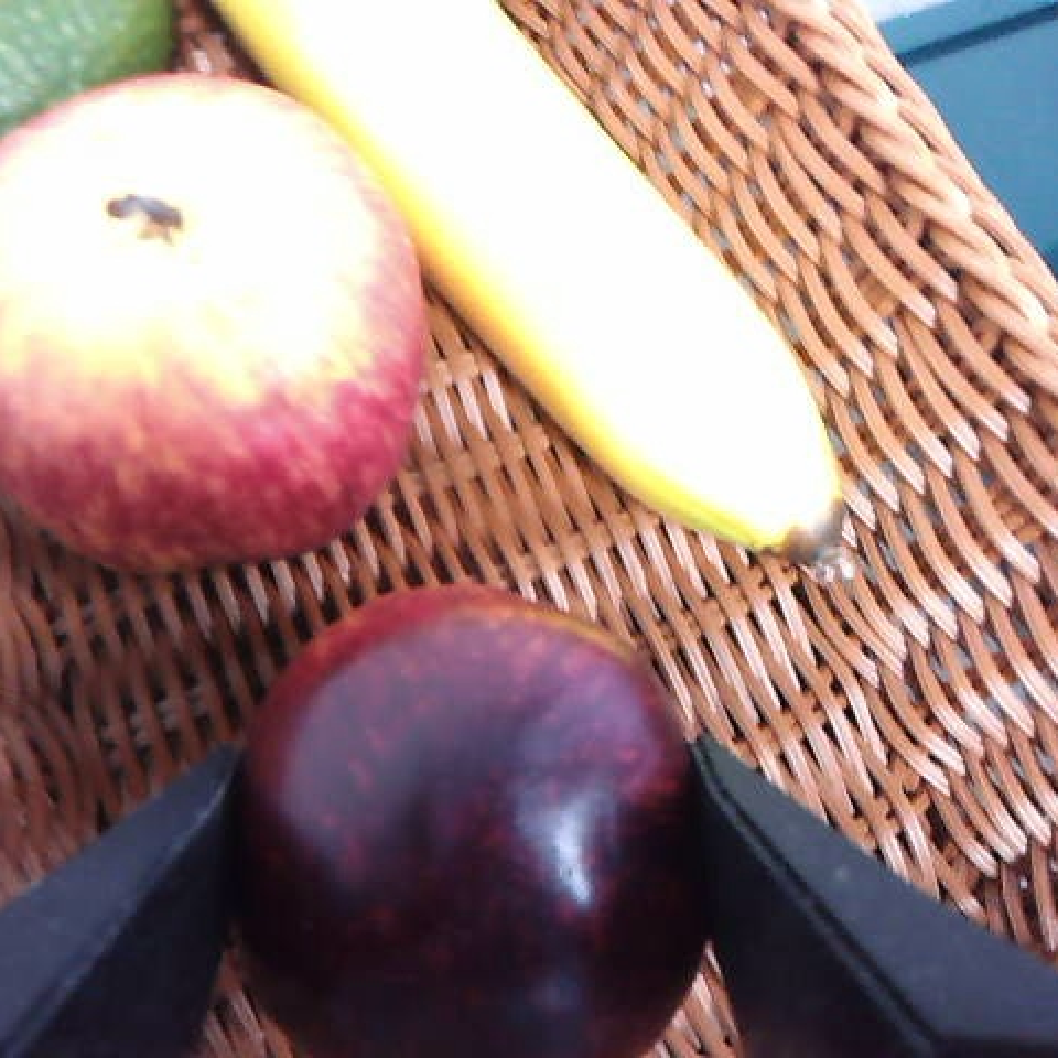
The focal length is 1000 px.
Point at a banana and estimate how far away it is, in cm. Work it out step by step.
Pixel: (565, 265)
Edge pixels: (470, 324), (642, 176)
Size in pixels = sqrt((642 - 470)**2 + (324 - 176)**2) = 227 px
Physical size ~ 3.7 cm
Distance from the camera = focal length * physical size / size in pixels = 1000 * 3.7 / 227 = 16.3 cm
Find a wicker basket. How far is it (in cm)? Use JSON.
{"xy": [984, 441], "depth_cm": 15.3}
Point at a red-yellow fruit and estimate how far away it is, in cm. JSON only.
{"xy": [170, 309], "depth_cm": 12.4}
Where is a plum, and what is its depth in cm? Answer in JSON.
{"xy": [474, 823], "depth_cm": 9.3}
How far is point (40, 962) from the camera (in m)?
0.077
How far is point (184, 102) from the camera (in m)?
0.137
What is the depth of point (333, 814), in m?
0.095
